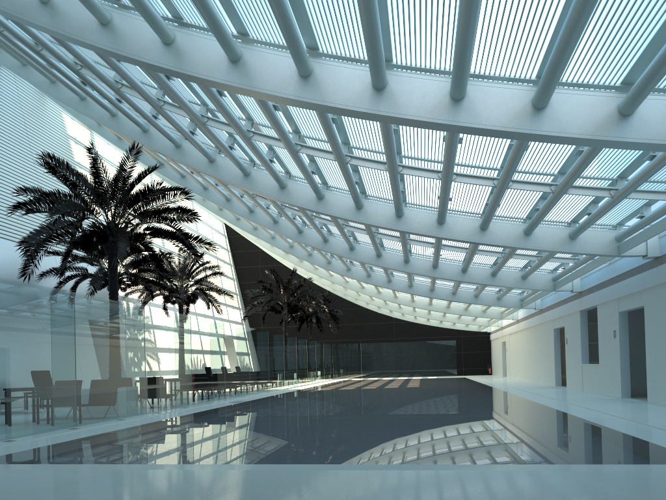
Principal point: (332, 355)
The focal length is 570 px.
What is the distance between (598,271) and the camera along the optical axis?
16.3m

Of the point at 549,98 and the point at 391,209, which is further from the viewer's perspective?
the point at 391,209

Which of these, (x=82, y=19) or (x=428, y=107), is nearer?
(x=428, y=107)

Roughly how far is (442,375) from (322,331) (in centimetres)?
965

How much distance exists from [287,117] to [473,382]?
22.4 meters

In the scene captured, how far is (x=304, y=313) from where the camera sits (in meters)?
34.5

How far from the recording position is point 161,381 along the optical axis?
14.8 metres

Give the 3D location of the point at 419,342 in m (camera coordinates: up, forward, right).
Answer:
(0.96, 42.22, 6.46)

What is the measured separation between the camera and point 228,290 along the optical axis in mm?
42660

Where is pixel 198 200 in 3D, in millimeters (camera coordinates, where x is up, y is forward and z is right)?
(7261, 26628, -6307)

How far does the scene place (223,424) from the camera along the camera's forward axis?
11.2 m

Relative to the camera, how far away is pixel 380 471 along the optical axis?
18.6 ft

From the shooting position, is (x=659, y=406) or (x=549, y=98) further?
(x=659, y=406)

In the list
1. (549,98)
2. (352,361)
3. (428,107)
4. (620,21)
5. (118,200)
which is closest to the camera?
(549,98)

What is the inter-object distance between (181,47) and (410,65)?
297 cm

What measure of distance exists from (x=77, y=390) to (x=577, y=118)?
9774 millimetres

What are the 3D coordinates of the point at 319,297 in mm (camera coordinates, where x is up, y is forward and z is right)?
(3366, 33069, -815)

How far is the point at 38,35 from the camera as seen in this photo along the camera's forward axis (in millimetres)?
9996

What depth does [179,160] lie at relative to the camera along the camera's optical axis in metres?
13.9

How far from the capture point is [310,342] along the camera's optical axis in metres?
34.8

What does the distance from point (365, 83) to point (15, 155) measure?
62.8ft

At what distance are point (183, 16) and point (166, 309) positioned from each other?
863 inches

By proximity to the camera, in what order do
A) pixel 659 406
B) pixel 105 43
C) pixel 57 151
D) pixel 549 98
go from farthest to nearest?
1. pixel 57 151
2. pixel 659 406
3. pixel 105 43
4. pixel 549 98
